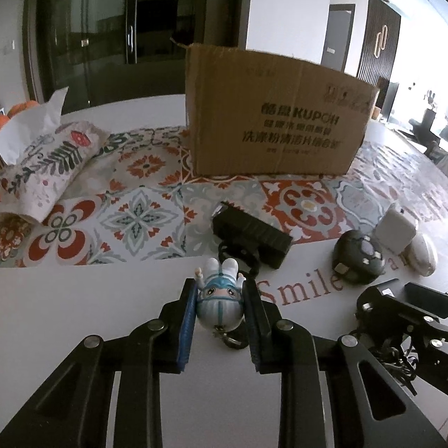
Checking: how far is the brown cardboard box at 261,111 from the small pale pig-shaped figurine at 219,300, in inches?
~7.3 inches.
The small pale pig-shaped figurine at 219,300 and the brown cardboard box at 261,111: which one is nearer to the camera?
The small pale pig-shaped figurine.
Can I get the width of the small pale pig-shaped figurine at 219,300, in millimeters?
~22 millimeters.
